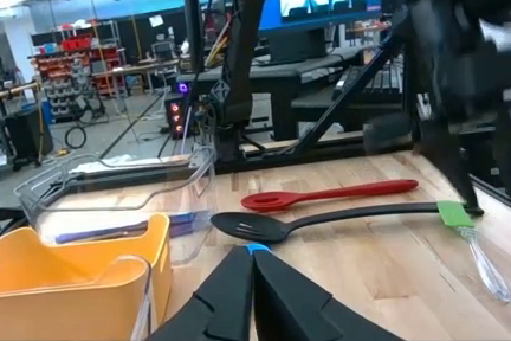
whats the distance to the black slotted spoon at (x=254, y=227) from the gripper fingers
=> 39.9cm.
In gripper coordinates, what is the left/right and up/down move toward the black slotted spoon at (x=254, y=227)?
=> 4.1cm right / 15.8cm down.
